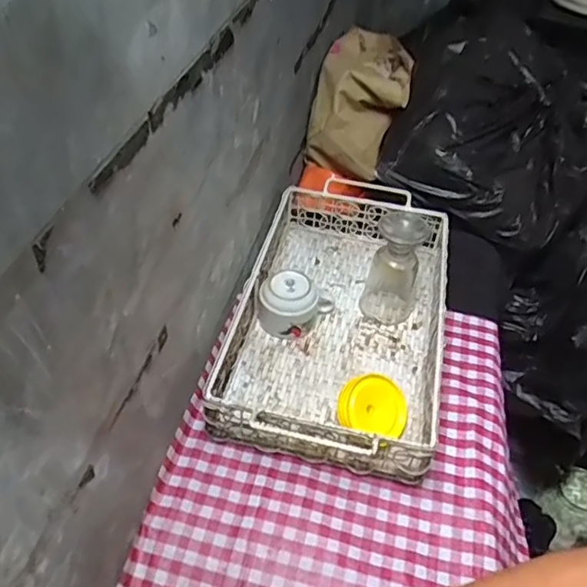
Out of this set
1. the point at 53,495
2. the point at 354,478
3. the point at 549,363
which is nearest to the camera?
the point at 53,495

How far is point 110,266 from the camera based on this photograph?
39.5cm

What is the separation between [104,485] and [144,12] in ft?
1.177

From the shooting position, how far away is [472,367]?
74.0cm

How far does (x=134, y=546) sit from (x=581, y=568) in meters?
0.415

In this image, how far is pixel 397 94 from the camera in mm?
885

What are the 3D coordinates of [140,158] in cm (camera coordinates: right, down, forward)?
(-10.9, -9.6, 40.1)

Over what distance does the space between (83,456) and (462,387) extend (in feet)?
1.569

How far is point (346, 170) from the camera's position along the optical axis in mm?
975

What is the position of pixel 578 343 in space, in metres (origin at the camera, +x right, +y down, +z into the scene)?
(0.494, 0.087, 0.980)

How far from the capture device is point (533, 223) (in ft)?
2.968

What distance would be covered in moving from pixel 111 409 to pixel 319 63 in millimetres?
669

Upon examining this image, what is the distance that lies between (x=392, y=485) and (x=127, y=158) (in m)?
0.450

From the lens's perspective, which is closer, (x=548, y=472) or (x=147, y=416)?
(x=147, y=416)

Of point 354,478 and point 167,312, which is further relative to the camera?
point 354,478

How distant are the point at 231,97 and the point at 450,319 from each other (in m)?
0.433

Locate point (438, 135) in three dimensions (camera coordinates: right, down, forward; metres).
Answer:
(0.213, -0.232, 0.830)

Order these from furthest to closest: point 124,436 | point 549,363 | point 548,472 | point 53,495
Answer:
point 548,472
point 549,363
point 124,436
point 53,495

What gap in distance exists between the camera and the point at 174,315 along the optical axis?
1.776 ft

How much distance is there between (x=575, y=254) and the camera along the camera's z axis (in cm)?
93.1

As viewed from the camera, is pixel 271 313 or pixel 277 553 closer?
pixel 277 553

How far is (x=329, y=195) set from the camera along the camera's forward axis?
0.835 metres

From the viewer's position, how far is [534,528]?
3.743ft
